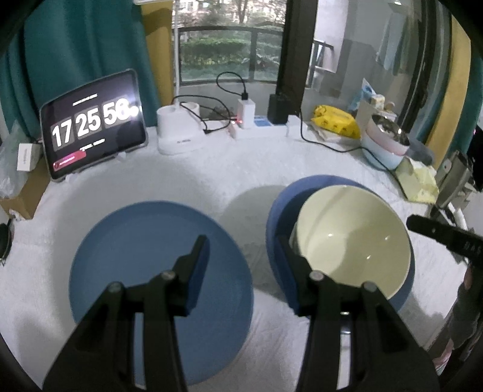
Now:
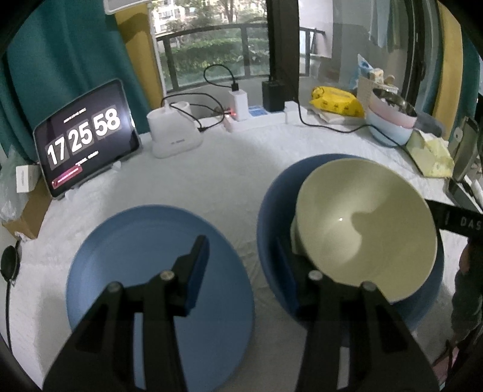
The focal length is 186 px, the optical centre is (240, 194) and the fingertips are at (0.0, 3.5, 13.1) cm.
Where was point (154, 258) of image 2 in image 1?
[159, 252]
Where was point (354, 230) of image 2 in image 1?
[341, 246]
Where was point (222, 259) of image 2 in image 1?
[223, 257]
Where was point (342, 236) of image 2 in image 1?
[330, 250]
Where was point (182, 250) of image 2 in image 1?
[183, 250]
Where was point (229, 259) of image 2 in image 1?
[231, 257]
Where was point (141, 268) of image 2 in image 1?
[144, 261]
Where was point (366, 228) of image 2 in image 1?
[352, 244]
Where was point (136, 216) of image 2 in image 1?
[142, 210]
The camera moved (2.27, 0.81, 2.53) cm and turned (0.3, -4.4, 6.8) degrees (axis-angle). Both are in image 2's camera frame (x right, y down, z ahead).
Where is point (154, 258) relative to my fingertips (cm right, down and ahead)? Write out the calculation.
Match in image 1: (159, 252)
Lens distortion: too large to triangulate
Depth ≈ 17.2 cm
Right of the camera ≈ -9.0 cm
Down from the camera ≈ 6.8 cm
From the fingertips = (right, down, depth) - fingertips = (-9.0, 6.8, 17.2) - (0.0, 3.5, 13.1) = (-9.0, 3.3, 4.1) cm
Between the fingers? no
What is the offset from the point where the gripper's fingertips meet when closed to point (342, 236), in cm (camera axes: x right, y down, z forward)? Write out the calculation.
Match in image 1: (330, 250)
Lens distortion: too large to triangulate
Depth ≈ 15.1 cm
Right of the camera ≈ 9.6 cm
Down from the camera ≈ 3.9 cm
From the fingertips = (right, down, depth) - fingertips = (9.6, 3.9, 15.1) - (0.0, 3.5, 13.1) = (9.6, 0.4, 2.0) cm
Between the fingers? no
